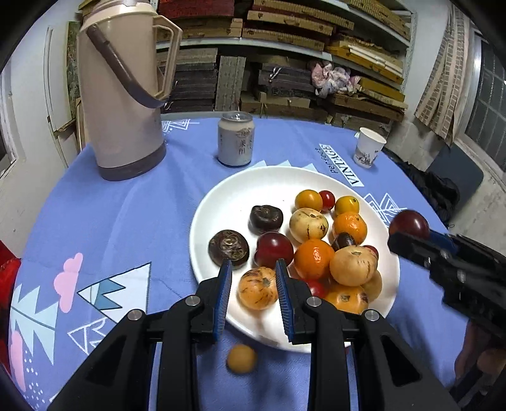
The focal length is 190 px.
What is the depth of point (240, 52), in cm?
91.2
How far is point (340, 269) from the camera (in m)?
0.147
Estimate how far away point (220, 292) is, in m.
0.085
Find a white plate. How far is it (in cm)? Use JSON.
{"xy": [225, 209], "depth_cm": 24.5}
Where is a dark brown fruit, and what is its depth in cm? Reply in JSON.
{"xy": [227, 243], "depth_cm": 19.1}
